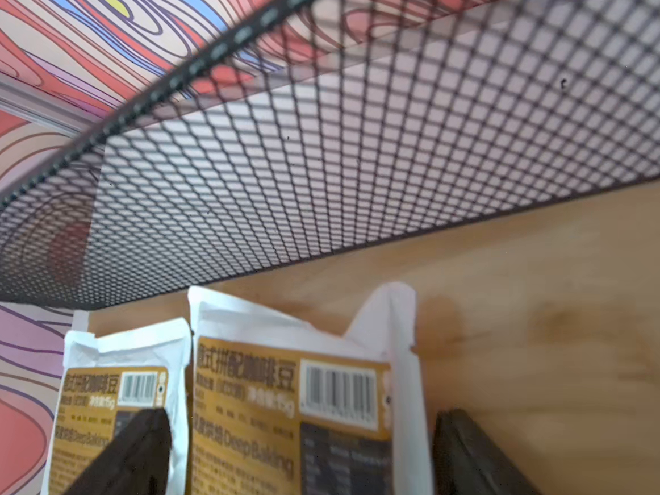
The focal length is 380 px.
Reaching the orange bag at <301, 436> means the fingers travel 0.3 cm left, 0.2 cm down and 0.1 cm forward.
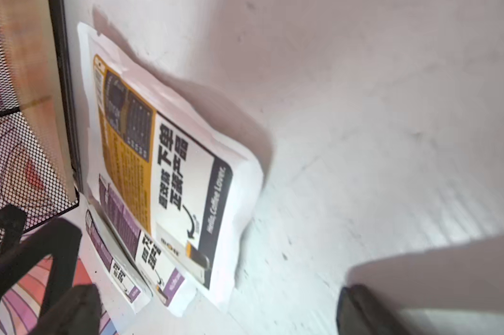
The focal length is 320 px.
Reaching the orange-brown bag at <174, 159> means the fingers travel 2.4 cm left, 1.1 cm up and 5.7 cm forward.
